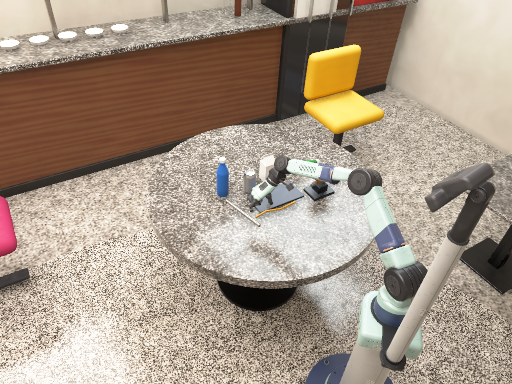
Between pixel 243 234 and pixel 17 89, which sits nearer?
pixel 243 234

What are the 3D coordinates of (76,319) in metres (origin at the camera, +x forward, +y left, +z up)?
(2.343, 1.019, -0.723)

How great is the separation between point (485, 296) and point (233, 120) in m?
2.421

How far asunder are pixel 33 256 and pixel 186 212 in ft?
4.410

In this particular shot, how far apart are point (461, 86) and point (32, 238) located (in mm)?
3916

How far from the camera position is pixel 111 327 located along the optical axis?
91.18 inches

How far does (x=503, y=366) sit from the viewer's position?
225.2 cm

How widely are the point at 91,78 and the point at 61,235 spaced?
1.106 metres

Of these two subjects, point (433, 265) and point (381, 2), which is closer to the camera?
point (433, 265)

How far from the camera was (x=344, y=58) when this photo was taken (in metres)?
3.210

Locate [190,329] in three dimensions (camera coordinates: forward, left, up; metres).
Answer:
(2.330, 0.370, -0.776)

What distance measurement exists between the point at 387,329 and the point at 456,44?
3.358m

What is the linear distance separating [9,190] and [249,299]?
1.974 m

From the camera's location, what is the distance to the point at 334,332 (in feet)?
7.737

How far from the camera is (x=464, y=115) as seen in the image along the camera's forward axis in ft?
13.270

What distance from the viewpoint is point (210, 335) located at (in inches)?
90.86

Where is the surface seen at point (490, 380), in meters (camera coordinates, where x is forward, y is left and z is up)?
(2.190, -1.244, -1.000)

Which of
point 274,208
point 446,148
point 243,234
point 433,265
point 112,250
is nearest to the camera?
point 433,265

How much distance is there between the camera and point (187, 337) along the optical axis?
229.2cm

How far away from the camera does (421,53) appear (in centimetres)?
424.6

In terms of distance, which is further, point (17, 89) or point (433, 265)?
point (17, 89)

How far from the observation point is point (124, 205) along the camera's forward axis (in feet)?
10.036

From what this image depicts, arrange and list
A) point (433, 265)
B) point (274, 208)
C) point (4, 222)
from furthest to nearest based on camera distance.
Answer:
point (4, 222) → point (274, 208) → point (433, 265)
